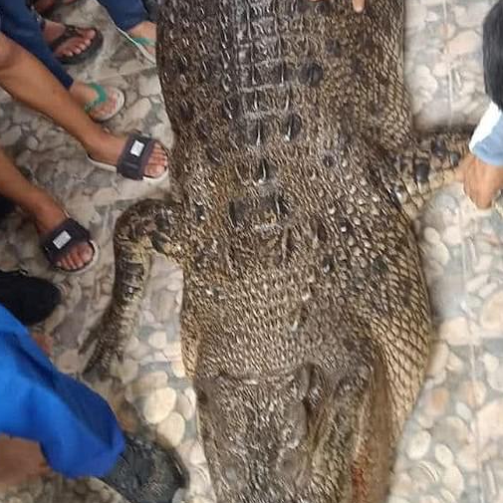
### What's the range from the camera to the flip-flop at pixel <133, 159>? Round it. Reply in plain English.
Along the camera's viewing axis, the flip-flop at pixel <133, 159> is 295 centimeters out.

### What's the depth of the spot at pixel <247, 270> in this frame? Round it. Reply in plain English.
From the lens, the spot at pixel <247, 270> is about 240 centimeters away.

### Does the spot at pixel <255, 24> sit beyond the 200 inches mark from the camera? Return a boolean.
false

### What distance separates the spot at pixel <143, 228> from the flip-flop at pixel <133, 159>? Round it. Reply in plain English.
Going straight from the spot at pixel <143, 228> to the flip-flop at pixel <133, 159> covers 26 centimeters.

